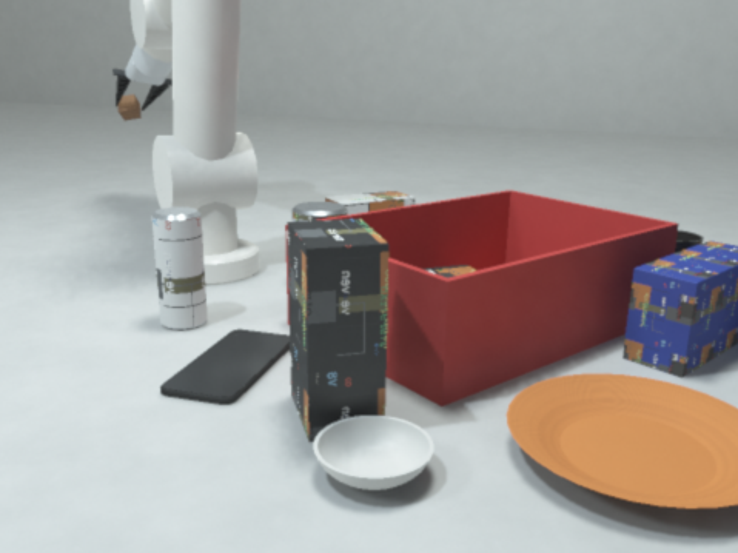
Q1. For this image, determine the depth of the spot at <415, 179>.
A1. around 182.6 cm

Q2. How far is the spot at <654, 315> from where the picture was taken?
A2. around 72.6 cm

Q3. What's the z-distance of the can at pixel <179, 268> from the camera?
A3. around 80.0 cm

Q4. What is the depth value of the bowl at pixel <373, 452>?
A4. around 57.2 cm

